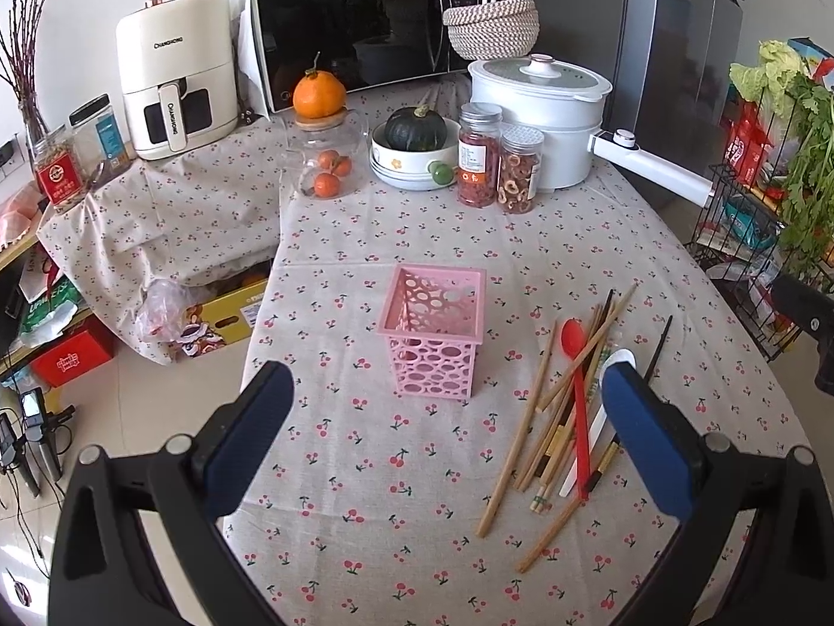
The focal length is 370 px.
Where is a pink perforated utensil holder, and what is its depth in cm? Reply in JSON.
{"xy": [431, 323], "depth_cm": 35.1}
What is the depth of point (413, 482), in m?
0.260
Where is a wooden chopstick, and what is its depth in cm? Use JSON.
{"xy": [544, 366], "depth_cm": 34.1}
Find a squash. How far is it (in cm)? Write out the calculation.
Position in the image: (414, 128)
Edges: (384, 128), (446, 128)
Span in the image = 446 - 384 = 62 px
Actual span: about 9.8 cm
Distance from the camera = focal length * actual span / span in the image = 370 * 9.8 / 62 = 58.5 cm
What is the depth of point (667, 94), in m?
0.678
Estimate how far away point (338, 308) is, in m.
0.400
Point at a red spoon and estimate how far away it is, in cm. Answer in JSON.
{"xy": [574, 337], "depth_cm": 35.6}
